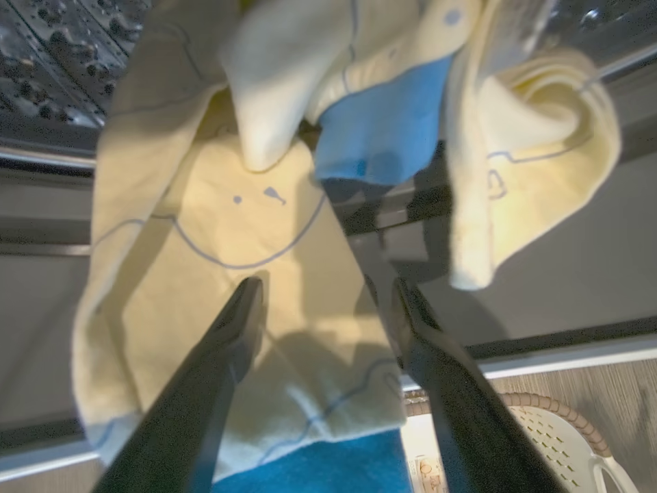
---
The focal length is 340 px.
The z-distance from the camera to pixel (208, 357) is 6 cm.
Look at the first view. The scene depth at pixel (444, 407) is 5 cm.
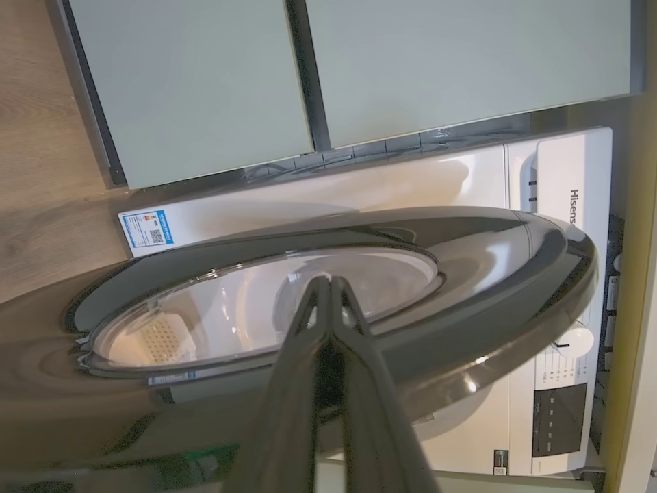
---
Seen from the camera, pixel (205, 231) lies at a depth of 59 cm.
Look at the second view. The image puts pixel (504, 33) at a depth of 37 cm.
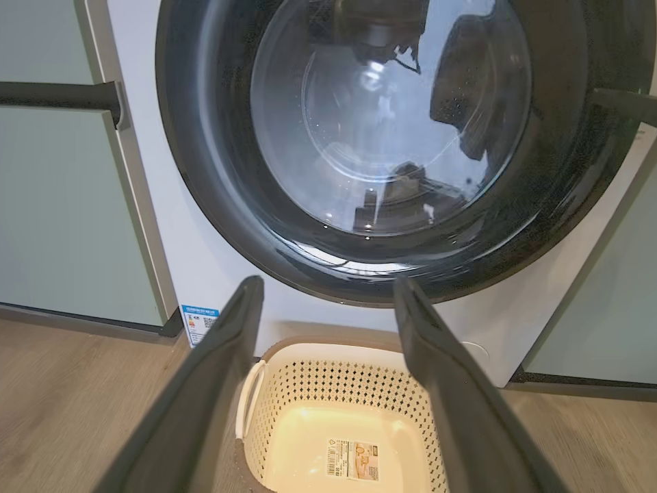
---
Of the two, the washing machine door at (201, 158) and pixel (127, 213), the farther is pixel (127, 213).
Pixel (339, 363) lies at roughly 56 cm from the camera.
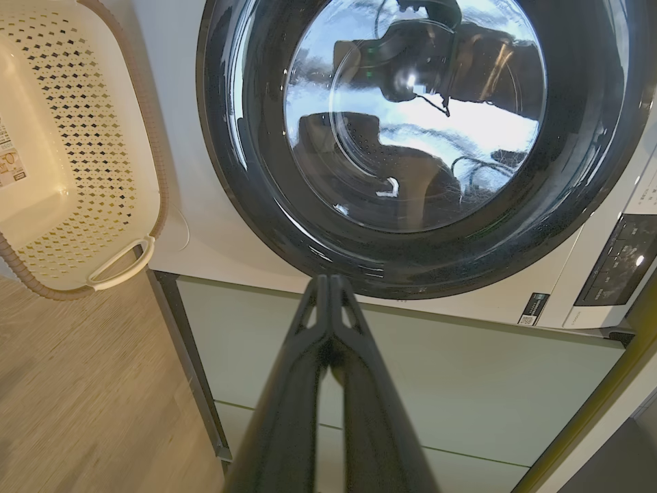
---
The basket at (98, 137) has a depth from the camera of 45 cm.
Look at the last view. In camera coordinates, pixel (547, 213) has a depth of 41 cm.
